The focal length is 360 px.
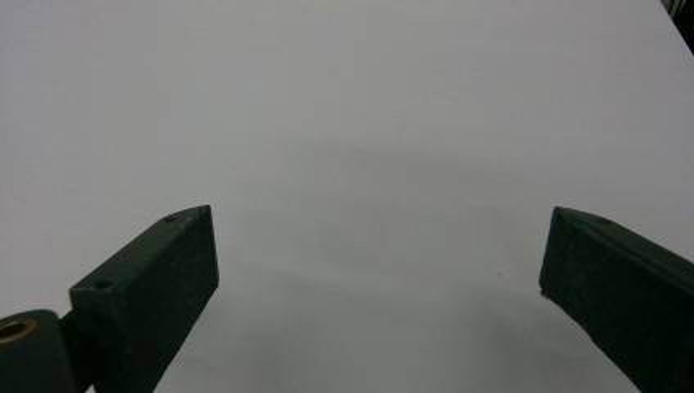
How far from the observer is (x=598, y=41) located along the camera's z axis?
0.655ft

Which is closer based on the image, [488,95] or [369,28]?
[488,95]

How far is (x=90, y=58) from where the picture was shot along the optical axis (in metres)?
0.198

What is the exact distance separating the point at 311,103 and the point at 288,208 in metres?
0.061

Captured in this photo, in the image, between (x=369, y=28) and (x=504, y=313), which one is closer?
(x=504, y=313)

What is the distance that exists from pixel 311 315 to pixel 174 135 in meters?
0.105

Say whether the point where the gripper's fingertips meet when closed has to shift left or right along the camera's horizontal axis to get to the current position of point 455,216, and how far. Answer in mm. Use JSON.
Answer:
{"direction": "right", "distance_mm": 31}

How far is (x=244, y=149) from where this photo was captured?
0.153m

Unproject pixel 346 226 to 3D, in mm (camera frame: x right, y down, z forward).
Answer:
(0, 11, 129)

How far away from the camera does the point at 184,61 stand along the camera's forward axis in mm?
194

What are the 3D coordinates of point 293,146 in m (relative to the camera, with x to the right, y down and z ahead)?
(-0.022, -0.022, 0.153)

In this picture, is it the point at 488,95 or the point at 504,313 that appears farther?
the point at 488,95

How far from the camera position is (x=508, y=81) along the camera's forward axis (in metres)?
0.179

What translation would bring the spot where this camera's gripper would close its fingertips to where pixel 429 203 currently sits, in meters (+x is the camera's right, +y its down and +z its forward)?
(0.023, -0.006, 0.022)

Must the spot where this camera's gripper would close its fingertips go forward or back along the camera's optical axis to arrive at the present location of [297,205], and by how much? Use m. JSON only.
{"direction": "forward", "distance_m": 0.022}

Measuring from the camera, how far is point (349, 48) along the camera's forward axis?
0.199 meters

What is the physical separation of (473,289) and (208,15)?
8.79 inches

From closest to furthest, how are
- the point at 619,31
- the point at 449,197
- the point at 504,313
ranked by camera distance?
the point at 504,313, the point at 449,197, the point at 619,31

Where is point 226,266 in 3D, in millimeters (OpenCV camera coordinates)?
(-40, 23, 120)

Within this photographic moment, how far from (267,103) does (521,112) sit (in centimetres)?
11.9

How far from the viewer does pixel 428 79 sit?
180 millimetres

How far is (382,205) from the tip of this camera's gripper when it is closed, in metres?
0.023

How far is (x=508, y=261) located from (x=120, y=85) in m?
0.199

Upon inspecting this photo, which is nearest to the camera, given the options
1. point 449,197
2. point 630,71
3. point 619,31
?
point 449,197

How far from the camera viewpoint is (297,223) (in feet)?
0.426

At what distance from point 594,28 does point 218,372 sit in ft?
0.855

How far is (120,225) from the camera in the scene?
0.429 feet
